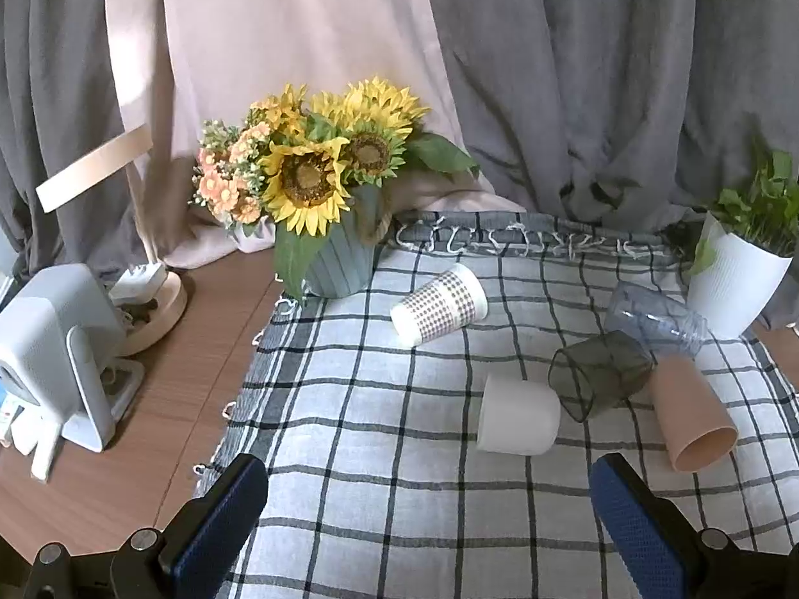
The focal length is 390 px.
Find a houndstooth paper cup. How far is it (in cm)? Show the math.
Position in the image: (452, 298)
Endpoints: (394, 326), (481, 285)
Size in pixels = sqrt((481 - 394)**2 + (326 - 285)**2) = 96 px
True size ~ 10.5 cm
Distance = focal length * true size / size in pixels = 390 * 10.5 / 96 = 42.7 cm
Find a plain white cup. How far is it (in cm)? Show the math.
Position in the image: (520, 414)
Endpoints: (513, 453), (526, 380)
Size in pixels = sqrt((526 - 513)**2 + (453 - 380)**2) = 74 px
True size ~ 6.2 cm
Distance = focal length * true size / size in pixels = 390 * 6.2 / 74 = 32.7 cm
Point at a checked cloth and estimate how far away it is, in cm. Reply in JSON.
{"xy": [417, 578], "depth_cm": 26.9}
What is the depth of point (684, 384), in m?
0.323
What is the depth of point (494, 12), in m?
0.339
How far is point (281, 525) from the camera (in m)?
0.299
